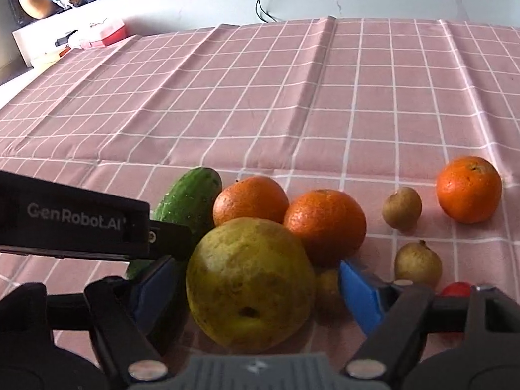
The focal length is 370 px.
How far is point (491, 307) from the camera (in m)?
0.074
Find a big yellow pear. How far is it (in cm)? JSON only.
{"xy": [251, 278], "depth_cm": 14.4}
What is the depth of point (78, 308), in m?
0.081
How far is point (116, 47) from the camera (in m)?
0.599
